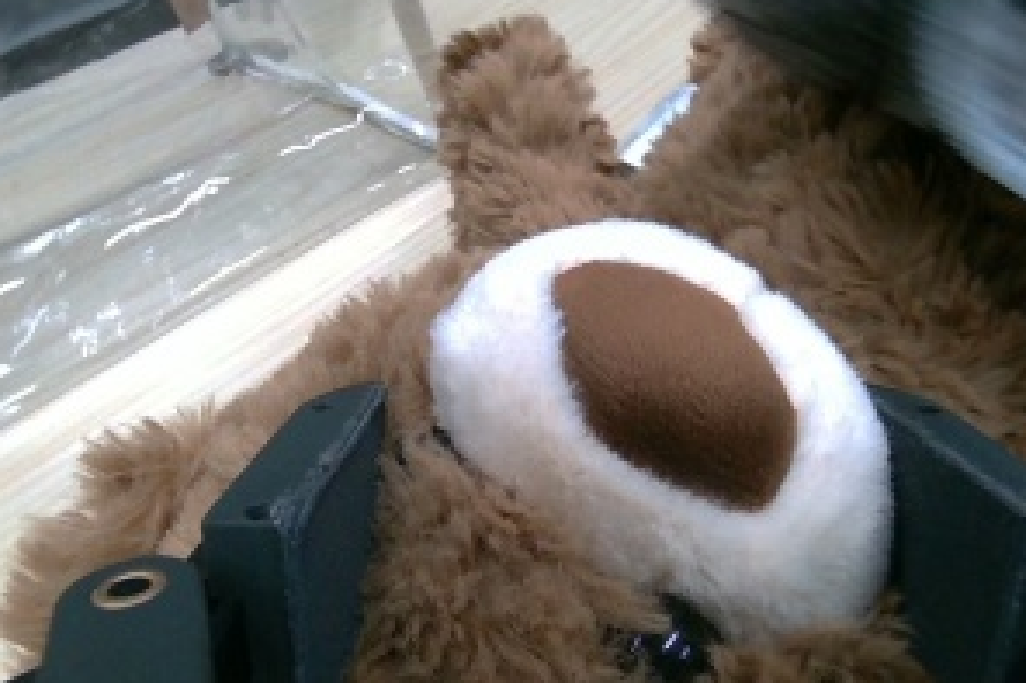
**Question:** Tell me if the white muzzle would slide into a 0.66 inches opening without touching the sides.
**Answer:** Nope.

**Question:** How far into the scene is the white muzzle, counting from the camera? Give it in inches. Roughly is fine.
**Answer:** 3 inches.

